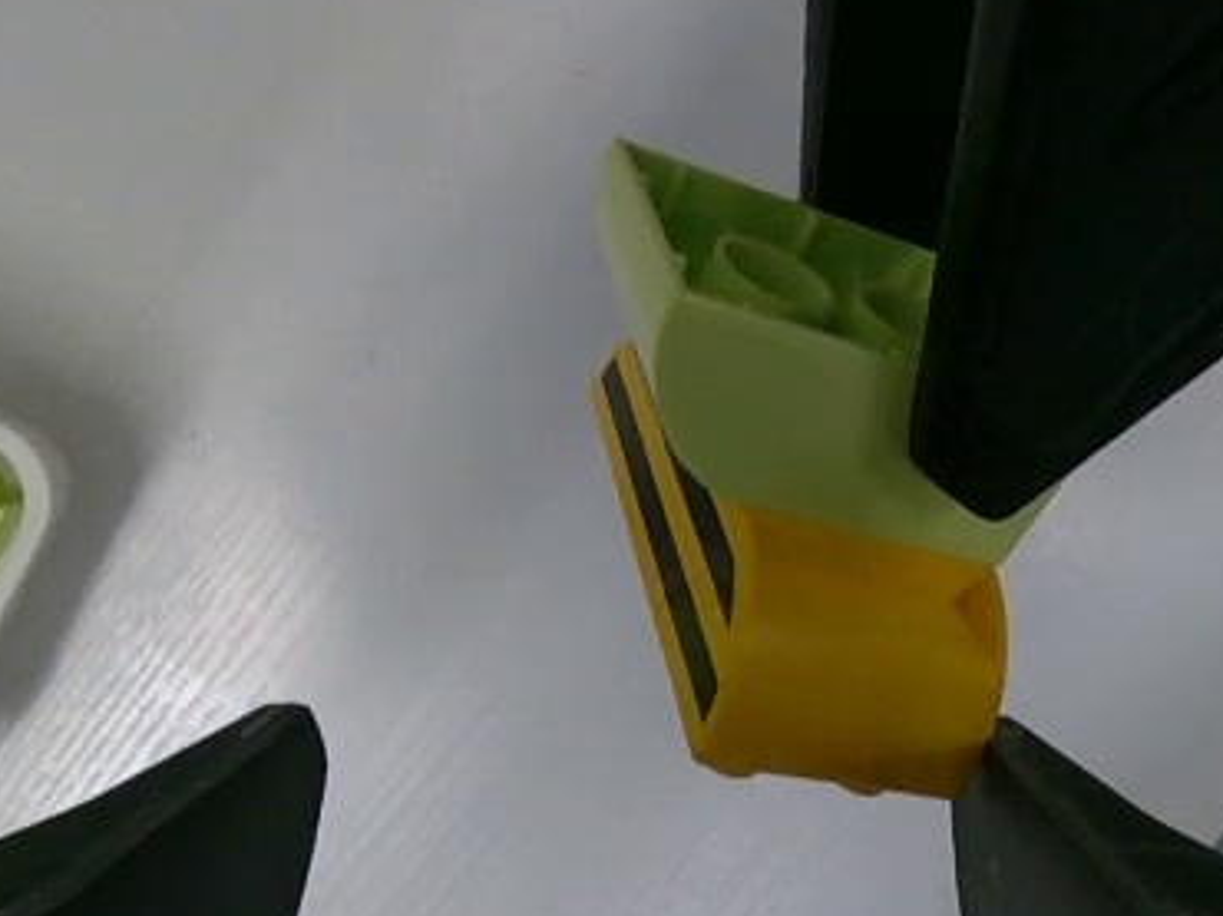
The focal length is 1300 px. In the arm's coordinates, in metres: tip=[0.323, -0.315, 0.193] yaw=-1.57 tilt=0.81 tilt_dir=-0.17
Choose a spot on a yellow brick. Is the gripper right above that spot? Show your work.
Yellow brick: at (847, 663)
Spot straight below the gripper: (516, 608)
Gap right in the picture ≈ 0.018 m
Gap up in the picture ≈ 0.013 m (measured parallel to the ground, though from here the point appears below the landing spot)
Picture right, in the arm's axes = (cos(yaw), sin(yaw)) = (cos(-1.57), sin(-1.57)) = (0.001, -1.000)
Picture up, in the arm's axes = (-sin(yaw), cos(yaw)) = (1.000, 0.001)
Move = gap right · picture right + gap up · picture up = 0.018 · (0.001, -1.000) + 0.013 · (1.000, 0.001) = (0.013, -0.018) m
New position = tip + move = (0.323, -0.315) + (0.013, -0.018) = (0.336, -0.333) m
Length of the move = √(0.013² + (-0.018)²) = 0.022 m
Lined up (within 0.02 m)? 0.022 ≥ 0.02, so no
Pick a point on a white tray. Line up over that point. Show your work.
White tray: at (21, 540)
Spot straight below the gripper: (516, 608)
Gap right in the picture ≈ -0.097 m
Gap up in the picture ≈ 0.019 m
Picture right, in the arm's axes = (cos(yaw), sin(yaw)) = (cos(-1.57), sin(-1.57)) = (0.001, -1.000)
Picture up, in the arm's axes = (-sin(yaw), cos(yaw)) = (1.000, 0.001)
Move = gap right · picture right + gap up · picture up = -0.097 · (0.001, -1.000) + 0.019 · (1.000, 0.001) = (0.019, 0.097) m
New position = tip + move = (0.323, -0.315) + (0.019, 0.097) = (0.342, -0.218) m
Length of the move = √(0.019² + 0.097²) = 0.099 m
Lined up already (within 0.02 m)? 0.099 ≥ 0.02, so no
